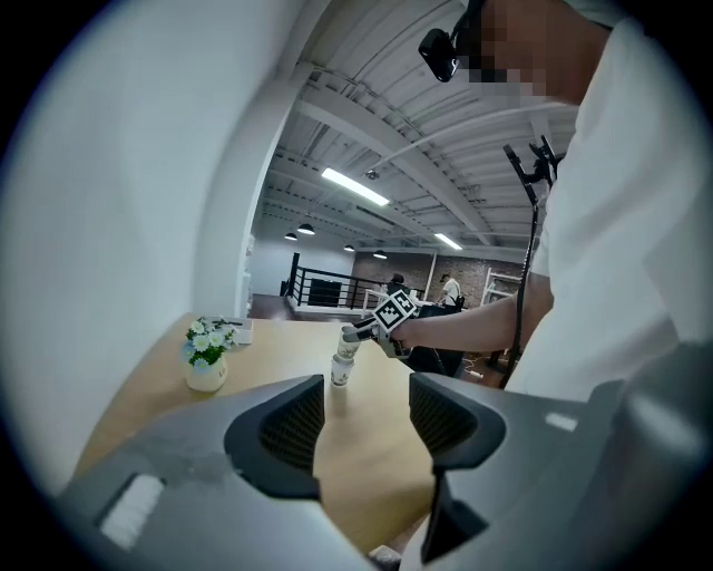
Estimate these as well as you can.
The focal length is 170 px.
In this picture, how far from the camera is the wooden table at column 269, row 356? approximately 54 centimeters
Which is closer to the camera if you compare the held cup at column 348, row 347 and the spot at pixel column 314, row 156? the held cup at column 348, row 347
Which of the two, the spot at pixel column 417, row 151 or the spot at pixel column 269, row 291, is further from the camera? the spot at pixel column 269, row 291
Check whether the distance from the camera to the spot at pixel column 374, row 139 is below 70 centimeters. no
Tell me the distance between the wooden table at column 269, row 356 and the spot at pixel column 374, row 139. approximately 215 centimeters
Work out how far the held cup at column 348, row 347 is from the spot at pixel column 314, row 156. approximately 325 centimeters
i need the depth for the spot at pixel column 267, row 153 approximately 95 centimeters
